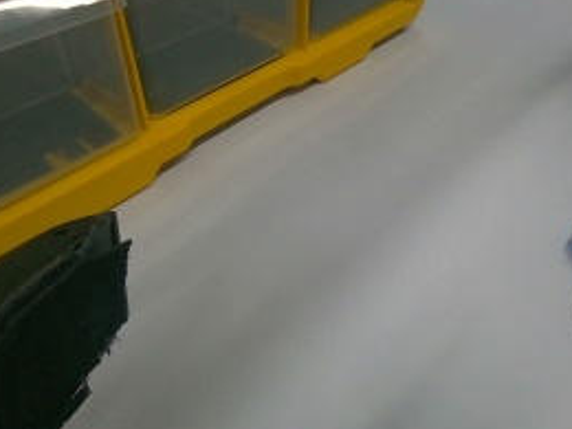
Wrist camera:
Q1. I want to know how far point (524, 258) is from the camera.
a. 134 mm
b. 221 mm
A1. b. 221 mm

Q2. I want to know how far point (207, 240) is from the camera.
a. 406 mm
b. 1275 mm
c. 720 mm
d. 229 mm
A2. d. 229 mm

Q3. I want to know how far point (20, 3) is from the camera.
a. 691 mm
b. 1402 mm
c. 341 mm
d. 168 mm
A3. d. 168 mm

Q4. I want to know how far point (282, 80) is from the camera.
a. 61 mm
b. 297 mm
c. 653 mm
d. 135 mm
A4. b. 297 mm

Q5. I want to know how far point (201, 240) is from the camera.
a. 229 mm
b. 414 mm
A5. a. 229 mm

